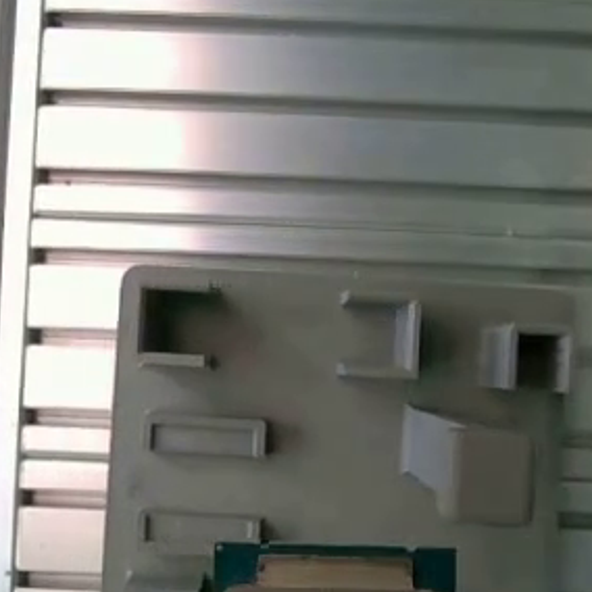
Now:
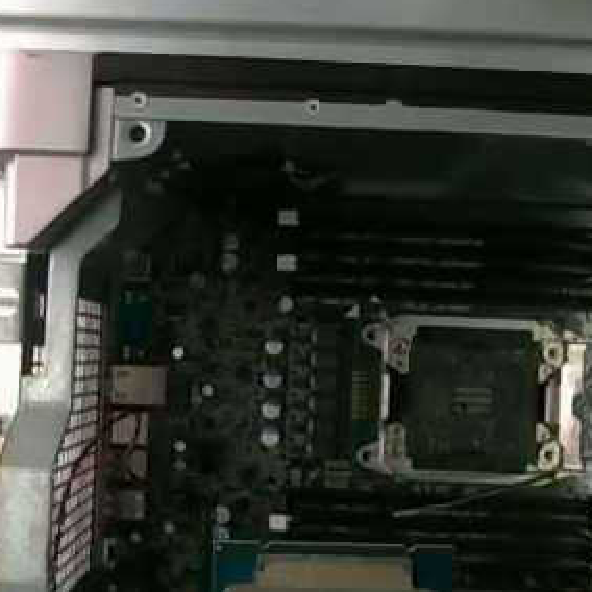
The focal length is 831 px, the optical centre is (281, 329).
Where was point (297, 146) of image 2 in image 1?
out of view
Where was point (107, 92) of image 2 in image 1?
out of view
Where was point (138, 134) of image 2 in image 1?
out of view
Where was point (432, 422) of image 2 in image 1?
out of view
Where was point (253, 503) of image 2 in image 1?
out of view
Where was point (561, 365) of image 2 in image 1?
out of view
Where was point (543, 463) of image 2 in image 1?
out of view
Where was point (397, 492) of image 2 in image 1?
out of view
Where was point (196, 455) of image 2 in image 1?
out of view
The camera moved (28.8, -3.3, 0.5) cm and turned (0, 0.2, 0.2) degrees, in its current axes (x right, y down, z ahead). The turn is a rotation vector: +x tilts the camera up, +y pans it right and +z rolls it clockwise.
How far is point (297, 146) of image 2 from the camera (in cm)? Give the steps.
Match in image 1: out of view, so can't triangulate
Depth ≈ 27.7 cm
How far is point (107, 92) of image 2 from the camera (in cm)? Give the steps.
Match in image 1: out of view, so can't triangulate
Depth ≈ 23.7 cm
